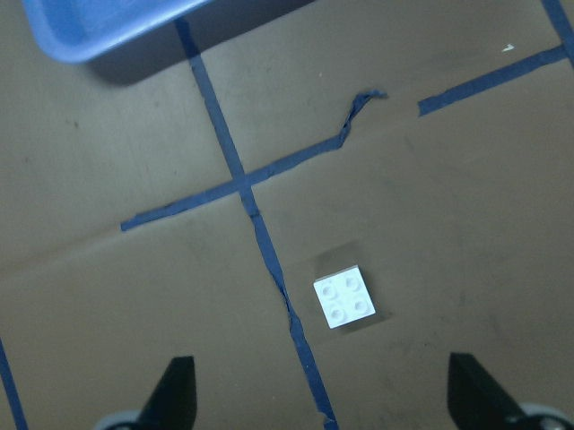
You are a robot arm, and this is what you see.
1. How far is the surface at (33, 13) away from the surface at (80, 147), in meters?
The distance is about 0.101m.
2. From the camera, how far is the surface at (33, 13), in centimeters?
Roughly 30.6cm.
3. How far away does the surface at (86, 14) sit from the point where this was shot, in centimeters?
33.2cm or so.
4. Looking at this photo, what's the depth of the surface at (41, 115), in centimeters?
Estimated at 33.7cm.
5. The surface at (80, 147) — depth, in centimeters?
That's 32.9cm.
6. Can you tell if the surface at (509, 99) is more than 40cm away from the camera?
no
